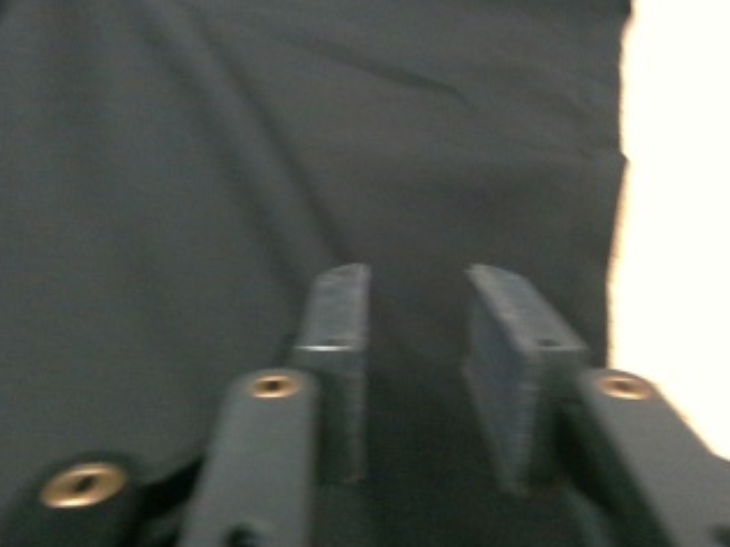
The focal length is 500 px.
Query: Tell me if the spot at (592, 451) is beyond 3cm from the camera. (yes/no)
Result: yes
Query: What's the range from the camera to the spot at (645, 31)?
Result: It's 18.7cm away.
Query: Compared with the spot at (710, 377), is the spot at (319, 38) farther from the camera? (yes/no)
Result: yes
Query: Depth to the spot at (516, 250), please.
Result: Close to 14.3cm.
